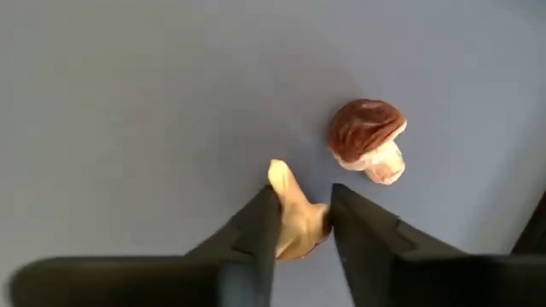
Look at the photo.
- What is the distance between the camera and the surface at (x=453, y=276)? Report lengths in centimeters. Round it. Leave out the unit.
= 4
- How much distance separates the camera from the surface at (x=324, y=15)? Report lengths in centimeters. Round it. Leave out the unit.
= 11
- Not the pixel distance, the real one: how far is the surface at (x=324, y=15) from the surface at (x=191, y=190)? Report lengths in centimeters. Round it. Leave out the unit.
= 9
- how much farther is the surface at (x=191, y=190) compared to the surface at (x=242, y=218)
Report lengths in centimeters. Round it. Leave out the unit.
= 4
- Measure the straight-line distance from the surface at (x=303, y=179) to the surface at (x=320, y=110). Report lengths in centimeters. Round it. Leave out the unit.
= 3
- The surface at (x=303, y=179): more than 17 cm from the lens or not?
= no
